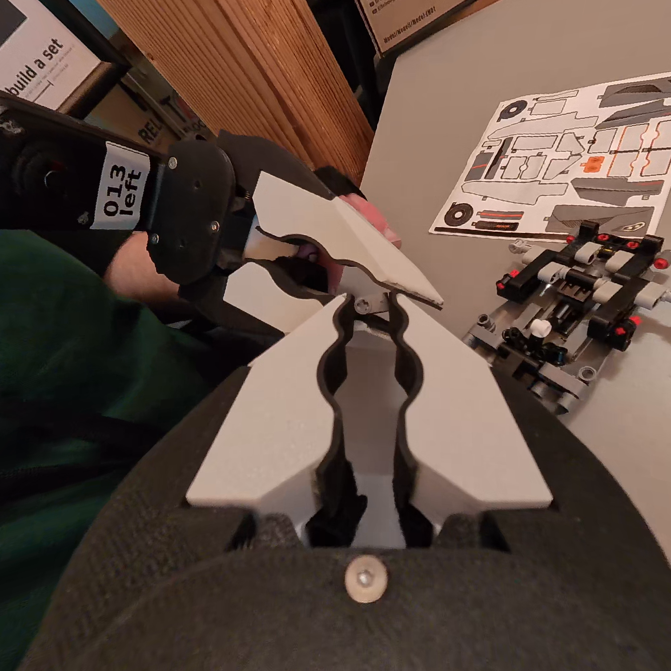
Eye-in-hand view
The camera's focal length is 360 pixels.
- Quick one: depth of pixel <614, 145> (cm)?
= 23.3
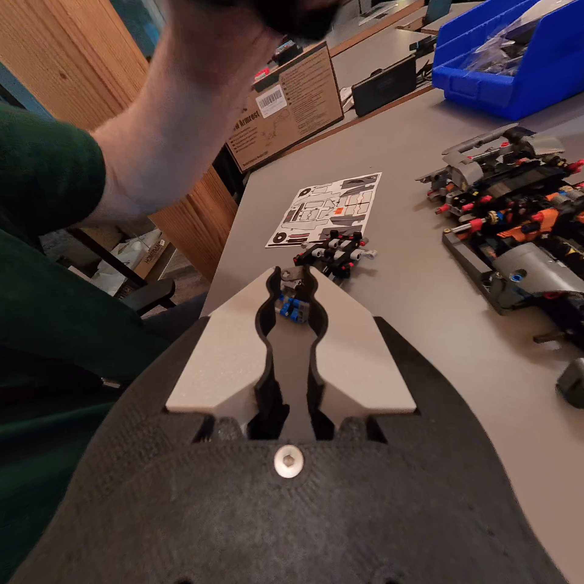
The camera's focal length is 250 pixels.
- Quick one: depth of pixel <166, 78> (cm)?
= 17.6
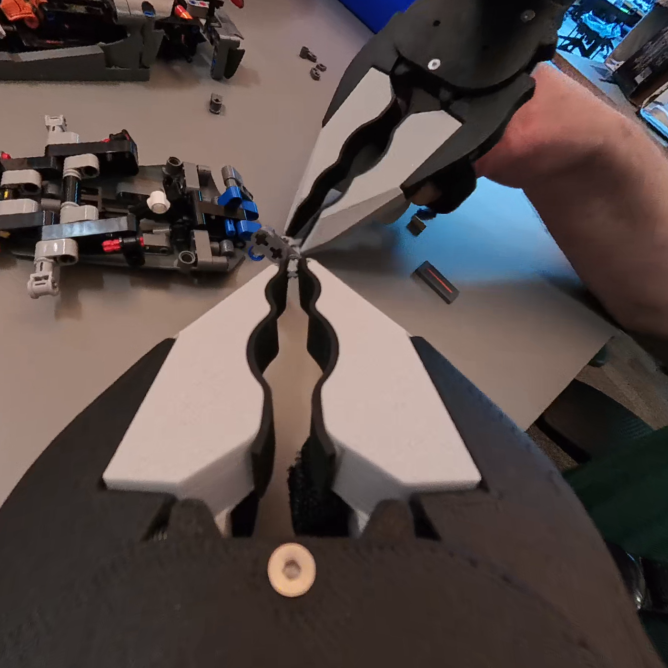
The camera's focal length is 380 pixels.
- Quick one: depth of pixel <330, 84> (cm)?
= 35.5
